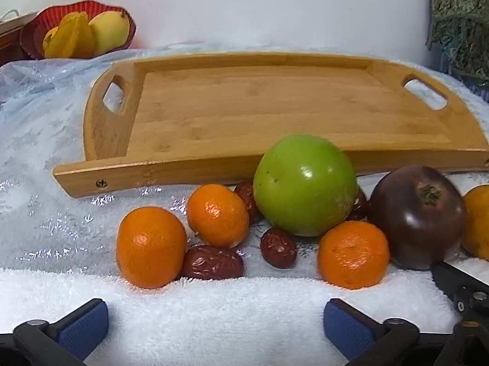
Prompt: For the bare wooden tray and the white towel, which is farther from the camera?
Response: the bare wooden tray

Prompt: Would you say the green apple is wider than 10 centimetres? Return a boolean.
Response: false

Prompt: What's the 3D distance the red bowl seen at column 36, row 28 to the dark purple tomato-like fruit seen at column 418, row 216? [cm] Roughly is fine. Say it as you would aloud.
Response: sixty-eight centimetres

